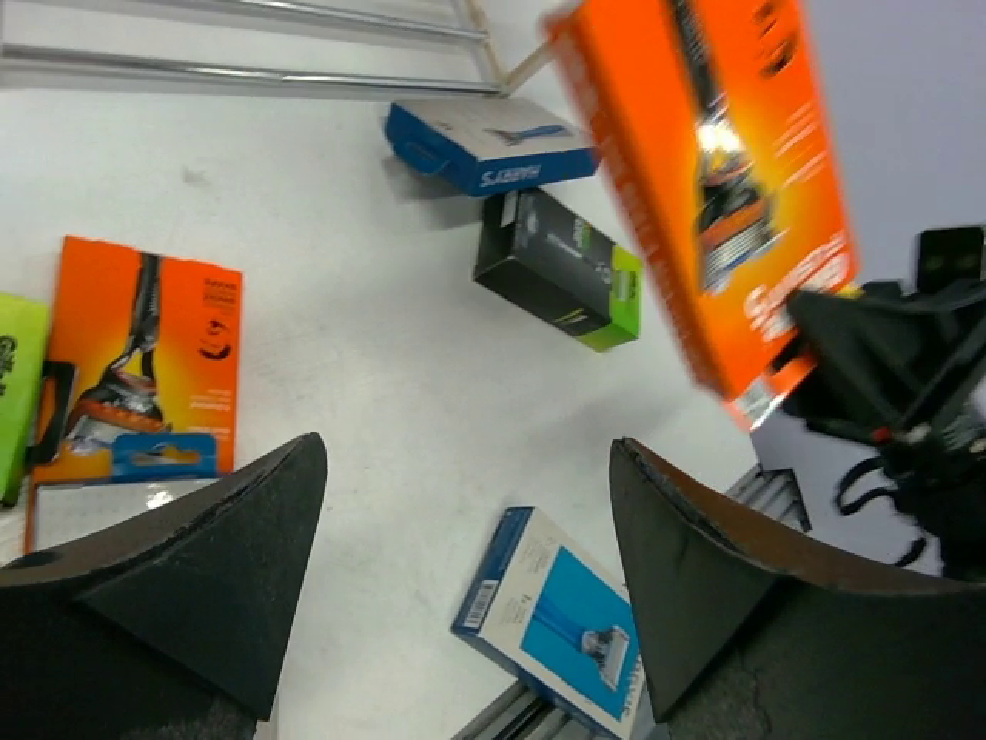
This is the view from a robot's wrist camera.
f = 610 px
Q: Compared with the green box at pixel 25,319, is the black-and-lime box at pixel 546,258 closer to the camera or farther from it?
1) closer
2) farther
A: 2
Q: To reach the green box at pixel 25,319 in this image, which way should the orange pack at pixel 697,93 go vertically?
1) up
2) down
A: 2
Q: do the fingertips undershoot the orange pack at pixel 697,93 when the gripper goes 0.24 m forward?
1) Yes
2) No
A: 2
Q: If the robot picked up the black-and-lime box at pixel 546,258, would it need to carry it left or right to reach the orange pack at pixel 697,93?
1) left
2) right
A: 2
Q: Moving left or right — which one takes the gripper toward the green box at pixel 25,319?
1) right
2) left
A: 2
